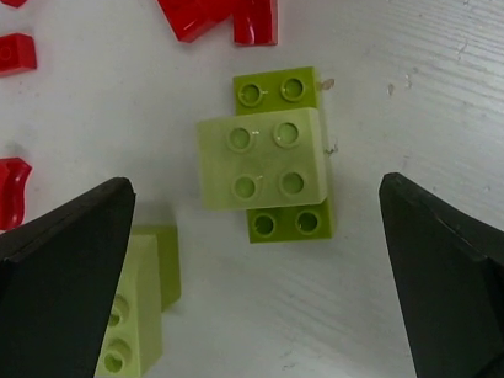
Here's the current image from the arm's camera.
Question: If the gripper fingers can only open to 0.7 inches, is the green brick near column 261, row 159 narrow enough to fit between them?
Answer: no

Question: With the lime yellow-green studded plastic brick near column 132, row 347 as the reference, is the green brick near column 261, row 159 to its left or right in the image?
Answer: right

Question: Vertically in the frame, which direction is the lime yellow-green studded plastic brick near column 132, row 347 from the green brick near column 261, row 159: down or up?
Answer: down

